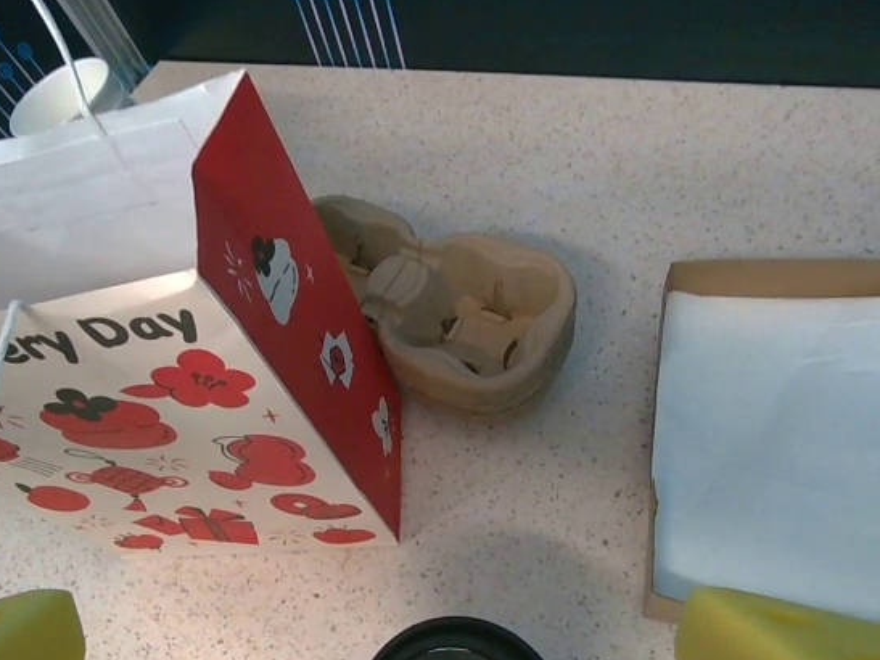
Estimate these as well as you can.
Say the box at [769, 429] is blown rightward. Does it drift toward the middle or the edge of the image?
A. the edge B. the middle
A
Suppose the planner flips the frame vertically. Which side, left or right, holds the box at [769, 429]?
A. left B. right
B
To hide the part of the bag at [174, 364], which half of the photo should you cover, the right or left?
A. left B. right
A
